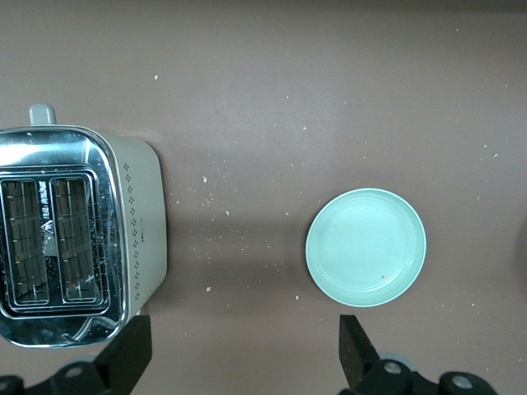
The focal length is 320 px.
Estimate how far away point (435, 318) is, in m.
0.561
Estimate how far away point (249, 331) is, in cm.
55.1
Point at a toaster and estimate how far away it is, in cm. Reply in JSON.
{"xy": [79, 246], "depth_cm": 37.9}
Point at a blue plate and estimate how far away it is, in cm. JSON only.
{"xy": [366, 239], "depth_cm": 53.5}
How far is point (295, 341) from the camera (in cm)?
55.6
